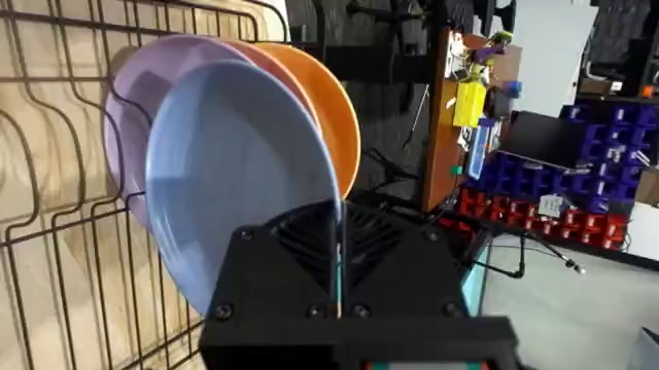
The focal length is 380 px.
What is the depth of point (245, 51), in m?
0.28
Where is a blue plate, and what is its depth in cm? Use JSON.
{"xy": [232, 176], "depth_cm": 23.8}
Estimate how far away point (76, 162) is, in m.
0.30
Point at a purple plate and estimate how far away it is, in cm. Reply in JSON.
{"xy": [130, 113], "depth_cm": 30.9}
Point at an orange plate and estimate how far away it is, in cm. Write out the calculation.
Location: (330, 113)
Edge pixels: (287, 45), (357, 169)
Span in the image = √((357 - 287)² + (169 - 45)²) = 142 px
True span ≈ 12.3 cm
Distance from the camera = focal length × true span / span in the image = 380 × 12.3 / 142 = 32.9 cm
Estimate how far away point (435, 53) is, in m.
1.43
